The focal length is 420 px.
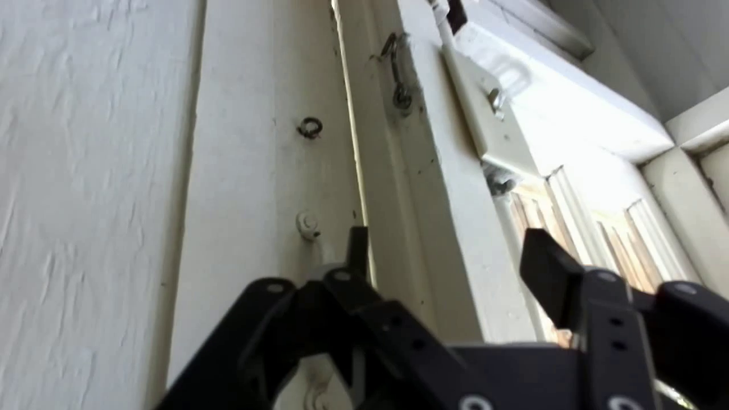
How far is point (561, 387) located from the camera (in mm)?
84

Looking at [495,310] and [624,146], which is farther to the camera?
[624,146]

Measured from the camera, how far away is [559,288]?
13.2 centimetres

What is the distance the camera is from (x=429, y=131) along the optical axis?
257 mm

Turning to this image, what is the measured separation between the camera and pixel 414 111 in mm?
270

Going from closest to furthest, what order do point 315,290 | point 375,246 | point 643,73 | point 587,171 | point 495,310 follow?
point 315,290
point 495,310
point 375,246
point 587,171
point 643,73

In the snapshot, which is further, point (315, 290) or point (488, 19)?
point (488, 19)

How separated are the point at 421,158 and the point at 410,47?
8.6 cm

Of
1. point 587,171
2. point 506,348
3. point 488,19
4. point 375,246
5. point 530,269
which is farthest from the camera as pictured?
point 587,171

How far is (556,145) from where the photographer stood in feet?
1.61

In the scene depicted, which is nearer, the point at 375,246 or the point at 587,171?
the point at 375,246

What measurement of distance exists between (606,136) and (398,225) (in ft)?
1.38

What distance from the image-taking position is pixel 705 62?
1.957 ft

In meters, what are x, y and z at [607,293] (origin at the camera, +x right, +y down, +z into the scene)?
(0.066, 0.024, 0.115)

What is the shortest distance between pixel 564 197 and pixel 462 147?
24.5 cm

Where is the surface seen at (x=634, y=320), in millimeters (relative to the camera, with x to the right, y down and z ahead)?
(61, 26, 95)

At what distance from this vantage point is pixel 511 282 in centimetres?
23.0

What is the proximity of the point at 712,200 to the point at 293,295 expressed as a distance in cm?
66.1

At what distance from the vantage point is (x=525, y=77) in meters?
0.43

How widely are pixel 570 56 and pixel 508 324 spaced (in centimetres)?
64.0

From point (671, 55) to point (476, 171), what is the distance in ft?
1.88

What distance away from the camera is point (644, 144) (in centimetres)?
57.1

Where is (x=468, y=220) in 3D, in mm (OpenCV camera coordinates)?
(56, 8, 235)
